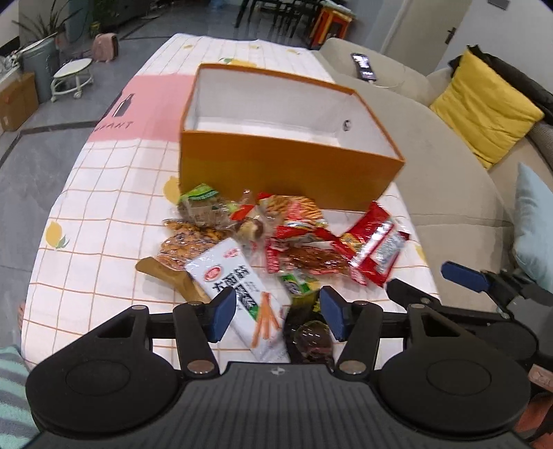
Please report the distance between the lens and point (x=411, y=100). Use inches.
35.2
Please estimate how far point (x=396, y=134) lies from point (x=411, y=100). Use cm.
45.3
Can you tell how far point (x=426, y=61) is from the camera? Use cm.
206.6
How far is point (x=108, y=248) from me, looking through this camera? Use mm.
265
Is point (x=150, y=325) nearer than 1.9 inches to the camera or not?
No.
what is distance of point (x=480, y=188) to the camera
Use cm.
63.5
